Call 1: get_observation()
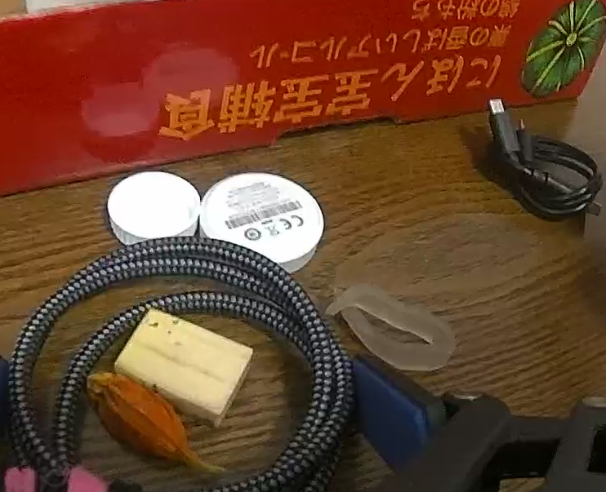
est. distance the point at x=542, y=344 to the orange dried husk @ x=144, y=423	12.9 centimeters.
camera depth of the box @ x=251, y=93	20.7 centimeters.
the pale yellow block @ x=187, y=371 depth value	15.1 centimeters.
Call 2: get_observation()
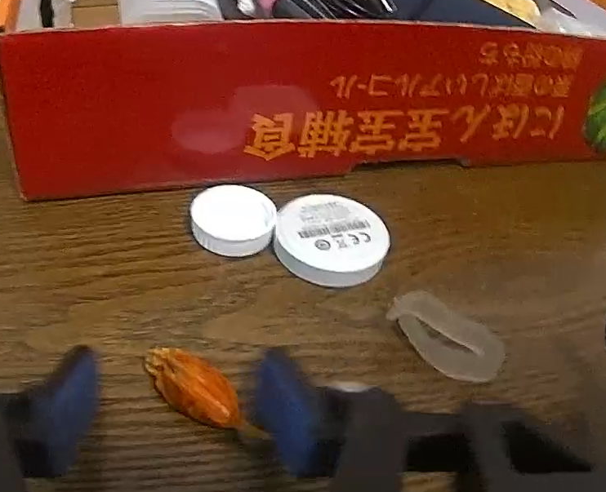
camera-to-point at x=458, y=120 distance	24.9 centimeters.
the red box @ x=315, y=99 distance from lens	22.0 centimeters.
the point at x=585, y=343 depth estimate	20.0 centimeters.
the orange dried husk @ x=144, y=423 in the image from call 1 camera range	14.1 centimeters.
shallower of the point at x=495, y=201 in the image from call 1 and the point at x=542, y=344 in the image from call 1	The point at x=542, y=344 in the image from call 1.
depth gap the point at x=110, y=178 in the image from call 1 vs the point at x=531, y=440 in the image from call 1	11.5 centimeters.
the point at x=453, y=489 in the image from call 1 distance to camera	7.6 centimeters.
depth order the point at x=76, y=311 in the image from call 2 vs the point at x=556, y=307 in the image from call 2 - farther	The point at x=556, y=307 in the image from call 2.
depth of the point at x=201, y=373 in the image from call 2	15.8 centimeters.
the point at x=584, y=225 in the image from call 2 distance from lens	25.4 centimeters.
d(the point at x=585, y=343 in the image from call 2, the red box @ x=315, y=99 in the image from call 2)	13.3 centimeters.
